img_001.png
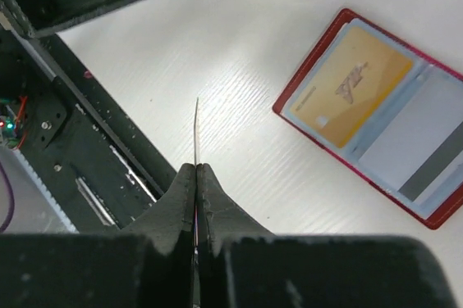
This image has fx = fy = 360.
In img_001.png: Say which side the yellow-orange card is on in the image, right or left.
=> right
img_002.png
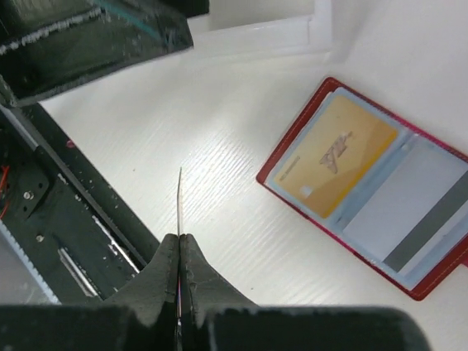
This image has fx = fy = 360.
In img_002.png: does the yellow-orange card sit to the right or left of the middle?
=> right
